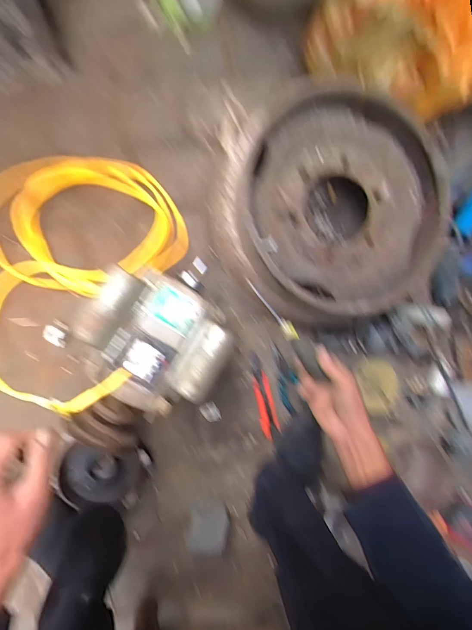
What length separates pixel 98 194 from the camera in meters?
0.567

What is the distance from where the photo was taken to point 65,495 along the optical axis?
1.787 feet

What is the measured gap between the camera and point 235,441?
63.7cm

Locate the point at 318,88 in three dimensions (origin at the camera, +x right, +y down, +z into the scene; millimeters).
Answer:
(138, -378, 499)

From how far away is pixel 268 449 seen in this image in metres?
0.633

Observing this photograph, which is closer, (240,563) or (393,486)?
(393,486)

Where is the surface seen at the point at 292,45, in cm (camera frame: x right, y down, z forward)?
(12.0, -57.0, 63.0)

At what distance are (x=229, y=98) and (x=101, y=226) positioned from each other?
1.214 feet

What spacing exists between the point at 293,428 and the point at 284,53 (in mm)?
804

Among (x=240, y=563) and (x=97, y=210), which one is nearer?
(x=97, y=210)

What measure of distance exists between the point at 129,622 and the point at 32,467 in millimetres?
517

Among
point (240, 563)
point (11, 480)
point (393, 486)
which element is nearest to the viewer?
point (11, 480)

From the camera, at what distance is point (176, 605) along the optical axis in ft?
1.998

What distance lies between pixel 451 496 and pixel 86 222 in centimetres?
99.3

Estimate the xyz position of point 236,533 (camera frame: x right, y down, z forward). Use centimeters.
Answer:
(0.1, 46.3, 63.2)

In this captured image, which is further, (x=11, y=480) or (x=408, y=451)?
(x=408, y=451)

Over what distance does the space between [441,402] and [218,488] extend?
0.547m

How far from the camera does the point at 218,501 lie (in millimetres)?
611

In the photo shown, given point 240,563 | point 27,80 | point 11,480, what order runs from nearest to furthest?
point 11,480, point 27,80, point 240,563

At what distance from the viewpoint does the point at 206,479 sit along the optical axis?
611 mm

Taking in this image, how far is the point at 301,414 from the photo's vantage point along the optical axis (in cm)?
63.7

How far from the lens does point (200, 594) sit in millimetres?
623

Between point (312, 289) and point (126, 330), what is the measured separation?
0.328m
